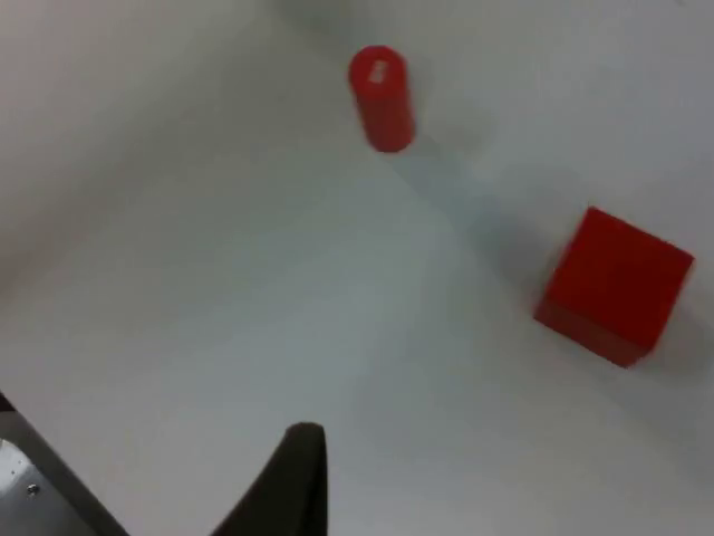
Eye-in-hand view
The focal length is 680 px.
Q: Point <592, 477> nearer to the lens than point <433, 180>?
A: yep
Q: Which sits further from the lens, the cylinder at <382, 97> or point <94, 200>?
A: point <94, 200>
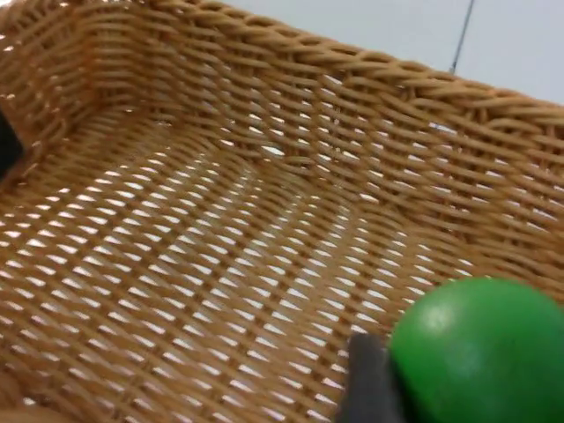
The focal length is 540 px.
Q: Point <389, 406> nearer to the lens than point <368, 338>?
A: yep
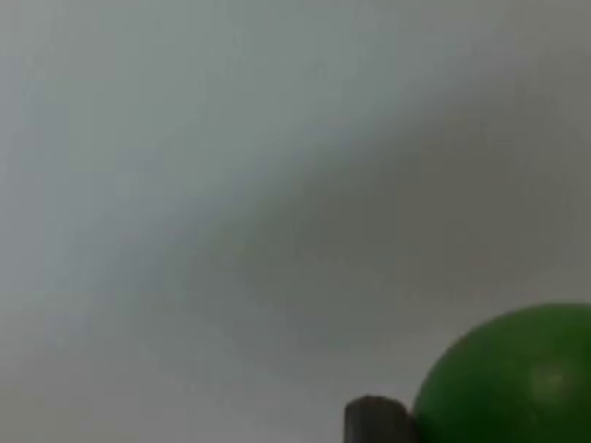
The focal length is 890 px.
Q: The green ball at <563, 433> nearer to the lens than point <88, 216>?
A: yep
